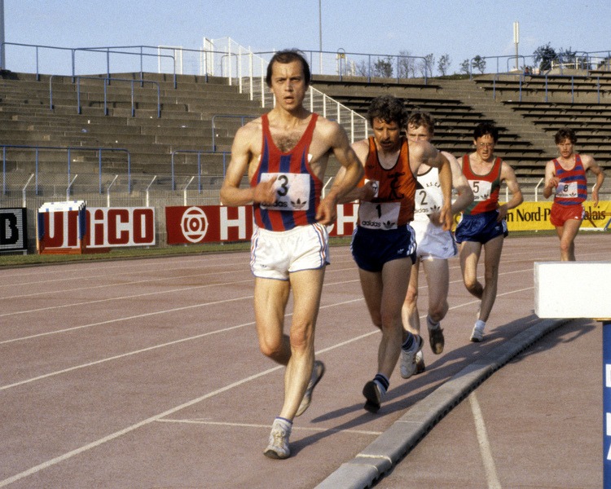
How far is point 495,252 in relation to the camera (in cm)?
984

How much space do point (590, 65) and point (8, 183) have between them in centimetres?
4032

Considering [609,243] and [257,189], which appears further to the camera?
[609,243]

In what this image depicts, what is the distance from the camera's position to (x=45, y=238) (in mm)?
23203

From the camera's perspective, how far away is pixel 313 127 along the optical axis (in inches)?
211

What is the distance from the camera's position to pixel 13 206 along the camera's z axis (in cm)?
2347

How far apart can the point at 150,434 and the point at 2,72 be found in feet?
101

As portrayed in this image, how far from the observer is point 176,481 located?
4.81 m

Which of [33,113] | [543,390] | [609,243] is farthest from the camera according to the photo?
[33,113]

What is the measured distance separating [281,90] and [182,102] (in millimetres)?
31716

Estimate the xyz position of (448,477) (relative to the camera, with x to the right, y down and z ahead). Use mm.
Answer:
(693, 1131, 4828)

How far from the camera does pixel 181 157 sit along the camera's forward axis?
3181 centimetres

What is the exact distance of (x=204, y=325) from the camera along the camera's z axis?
1072 centimetres

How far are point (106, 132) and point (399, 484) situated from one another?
94.1 feet

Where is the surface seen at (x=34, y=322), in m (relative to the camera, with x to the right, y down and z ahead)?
(-3.04, 0.87, 11.17)

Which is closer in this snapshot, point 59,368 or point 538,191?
point 59,368

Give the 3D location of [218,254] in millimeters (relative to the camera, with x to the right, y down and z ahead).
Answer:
(-2014, 236, 23125)

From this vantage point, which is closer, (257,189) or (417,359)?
(257,189)

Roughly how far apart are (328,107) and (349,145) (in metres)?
31.2

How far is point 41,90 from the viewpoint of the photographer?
3369cm

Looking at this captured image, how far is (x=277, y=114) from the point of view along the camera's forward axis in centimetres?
539

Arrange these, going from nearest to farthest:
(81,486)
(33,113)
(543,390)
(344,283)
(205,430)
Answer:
(81,486) → (205,430) → (543,390) → (344,283) → (33,113)

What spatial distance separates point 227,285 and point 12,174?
39.8ft
